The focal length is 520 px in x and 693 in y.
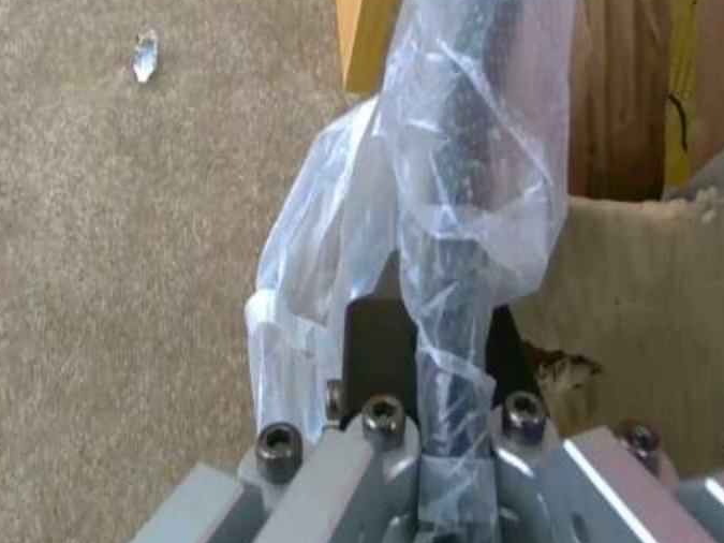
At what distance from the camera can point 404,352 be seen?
11.5 cm

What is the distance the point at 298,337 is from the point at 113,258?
10.28 inches

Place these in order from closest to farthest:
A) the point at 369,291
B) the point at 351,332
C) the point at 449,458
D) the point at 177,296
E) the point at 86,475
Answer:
1. the point at 449,458
2. the point at 351,332
3. the point at 369,291
4. the point at 86,475
5. the point at 177,296

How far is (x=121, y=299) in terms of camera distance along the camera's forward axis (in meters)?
0.362

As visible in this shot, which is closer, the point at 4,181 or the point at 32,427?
the point at 32,427

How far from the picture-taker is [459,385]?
102 mm

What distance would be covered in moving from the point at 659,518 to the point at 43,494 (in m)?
0.347

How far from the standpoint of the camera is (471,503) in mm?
98

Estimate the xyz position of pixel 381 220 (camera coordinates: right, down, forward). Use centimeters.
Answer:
(0.5, -1.0, 14.1)

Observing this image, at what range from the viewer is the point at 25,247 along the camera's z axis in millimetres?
362

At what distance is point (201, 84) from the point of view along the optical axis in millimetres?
432

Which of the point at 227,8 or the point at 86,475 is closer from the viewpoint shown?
the point at 86,475

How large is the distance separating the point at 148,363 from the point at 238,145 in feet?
0.478

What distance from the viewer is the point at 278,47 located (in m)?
0.458

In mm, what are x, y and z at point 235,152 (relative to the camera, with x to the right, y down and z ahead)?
(-99, -70, 416)

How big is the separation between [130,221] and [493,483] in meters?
0.347

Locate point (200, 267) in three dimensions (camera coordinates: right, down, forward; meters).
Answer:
(-0.116, -0.002, 0.380)

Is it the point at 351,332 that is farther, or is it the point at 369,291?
the point at 369,291

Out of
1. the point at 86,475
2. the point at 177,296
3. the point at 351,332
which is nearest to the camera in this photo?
the point at 351,332

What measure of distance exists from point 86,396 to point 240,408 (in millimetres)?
98

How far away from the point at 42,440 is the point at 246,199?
18.2 cm

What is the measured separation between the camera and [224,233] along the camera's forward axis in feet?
1.288

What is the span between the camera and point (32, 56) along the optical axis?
1.351ft
